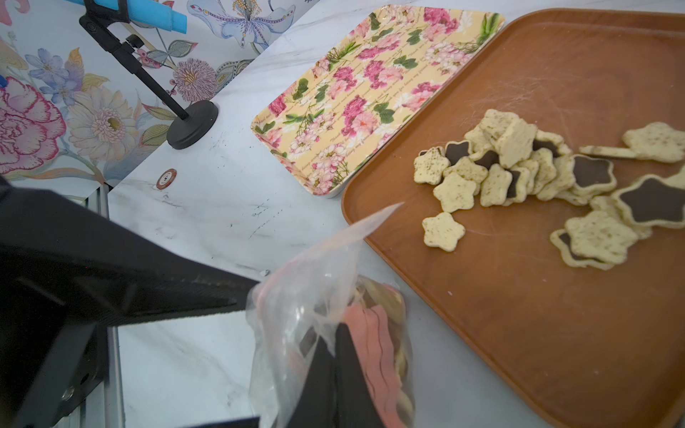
Order the point at (463, 335) and the point at (51, 142) by distance to the camera: which is closest?
=> Should be the point at (463, 335).
camera-to-point at (171, 345) minus camera-to-point at (427, 179)? No need to be exact.
=> The gap is 3 centimetres.
From this vantage point, how far off is the point at (577, 62)? No need to be exact.
=> Roughly 22 centimetres from the viewpoint.
How far off is the point at (612, 151) from whoever took this picture? No need to be exact.
=> About 16 centimetres from the camera.
The point at (419, 341) is how far from the camera? No need to be exact.
=> Approximately 17 centimetres.
